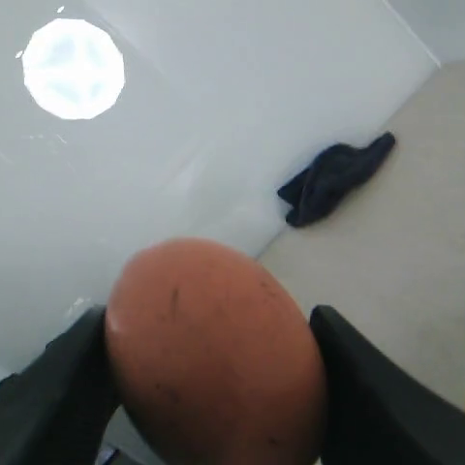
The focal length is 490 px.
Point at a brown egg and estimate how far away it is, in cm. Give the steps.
Location: (210, 411)
Edges: (108, 352), (319, 352)
Span in the image = 319 − 108 = 211 px
Physical span ≈ 4.3 cm
Depth = focal length × physical span ÷ span in the image = 490 × 4.3 ÷ 211 = 10.0 cm
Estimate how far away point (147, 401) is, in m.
0.09
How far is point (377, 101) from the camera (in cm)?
76.5
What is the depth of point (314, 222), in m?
0.75
